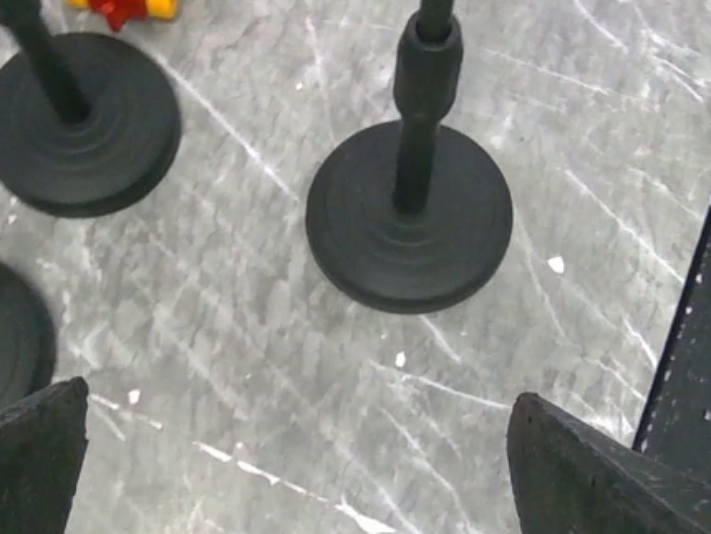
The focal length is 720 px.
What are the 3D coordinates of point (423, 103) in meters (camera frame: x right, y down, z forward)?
(0.026, -0.062, 0.281)

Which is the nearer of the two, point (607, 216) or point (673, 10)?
point (607, 216)

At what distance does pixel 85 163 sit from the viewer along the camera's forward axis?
386 millimetres

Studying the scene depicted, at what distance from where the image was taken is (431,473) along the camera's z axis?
372 mm

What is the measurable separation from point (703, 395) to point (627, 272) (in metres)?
0.079

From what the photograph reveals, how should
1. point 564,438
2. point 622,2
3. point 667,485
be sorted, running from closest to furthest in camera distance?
point 667,485 < point 564,438 < point 622,2

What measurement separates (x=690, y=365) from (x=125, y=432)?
0.310 metres

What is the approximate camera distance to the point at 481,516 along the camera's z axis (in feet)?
1.206

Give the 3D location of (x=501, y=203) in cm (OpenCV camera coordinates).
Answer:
(8.1, -3.5, 40.5)

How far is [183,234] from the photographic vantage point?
397mm

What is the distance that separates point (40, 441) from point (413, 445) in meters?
0.277

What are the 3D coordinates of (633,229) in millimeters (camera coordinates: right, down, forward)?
(161, -21, 424)

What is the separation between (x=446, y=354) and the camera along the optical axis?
391 millimetres

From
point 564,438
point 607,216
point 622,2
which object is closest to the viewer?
point 564,438

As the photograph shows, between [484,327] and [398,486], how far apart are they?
9.9 centimetres

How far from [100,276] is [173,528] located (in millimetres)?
140

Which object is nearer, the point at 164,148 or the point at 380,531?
the point at 380,531

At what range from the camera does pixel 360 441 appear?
14.68 inches

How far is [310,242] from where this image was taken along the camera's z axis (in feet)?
1.289

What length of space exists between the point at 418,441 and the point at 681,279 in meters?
0.181

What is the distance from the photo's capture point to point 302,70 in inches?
17.08

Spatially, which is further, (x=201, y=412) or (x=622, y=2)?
(x=622, y=2)

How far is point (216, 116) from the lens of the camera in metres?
0.420
